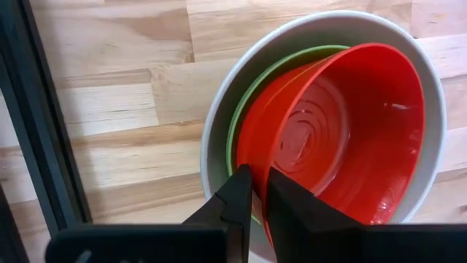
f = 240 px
Operator: Looking at this frame, how far are the fingertips from the whitish-grey bowl at pixel <306, 33> (m)?
Robot: Around 0.084 m to the whitish-grey bowl at pixel <306, 33>.
Operator: Looking at this frame, how far are the fingertips from the green bowl at pixel <234, 130> (m)?
Robot: Around 0.032 m to the green bowl at pixel <234, 130>.
Operator: Looking at this frame, how far are the fingertips from the red bowl at pixel <343, 131> (m)?
Robot: Around 0.079 m to the red bowl at pixel <343, 131>.
